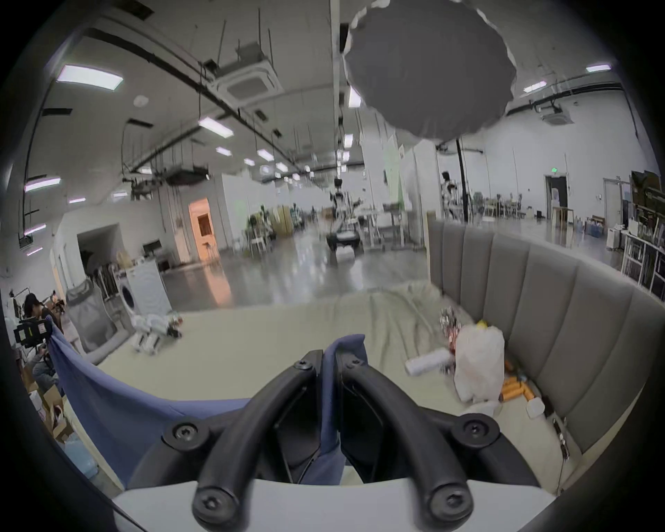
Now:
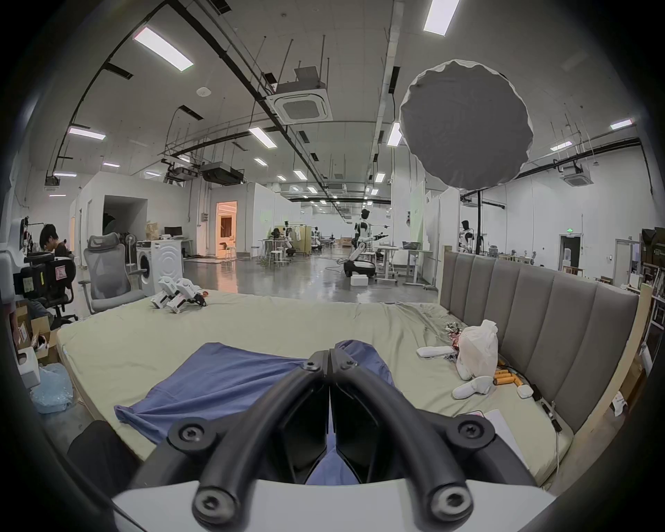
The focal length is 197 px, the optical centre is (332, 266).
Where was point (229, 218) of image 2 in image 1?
[205, 216]
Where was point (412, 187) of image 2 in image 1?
[383, 144]
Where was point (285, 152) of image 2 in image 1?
[244, 136]
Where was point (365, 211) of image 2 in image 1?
[337, 180]
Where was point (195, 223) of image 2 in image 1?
[171, 232]
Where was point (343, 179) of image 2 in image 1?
[312, 150]
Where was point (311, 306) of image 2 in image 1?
[285, 312]
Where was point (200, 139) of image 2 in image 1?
[155, 146]
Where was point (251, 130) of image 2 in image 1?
[203, 123]
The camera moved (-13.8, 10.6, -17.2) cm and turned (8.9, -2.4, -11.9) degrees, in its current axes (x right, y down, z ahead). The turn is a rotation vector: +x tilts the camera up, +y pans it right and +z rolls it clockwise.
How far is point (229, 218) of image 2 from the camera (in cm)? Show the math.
Same point in image 1: (205, 216)
Lens distortion: too large to triangulate
Estimated depth ≈ 743.4 cm
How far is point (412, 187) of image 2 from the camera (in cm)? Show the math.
Same point in image 1: (383, 144)
Lens distortion: too large to triangulate
Estimated depth ≈ 575.1 cm
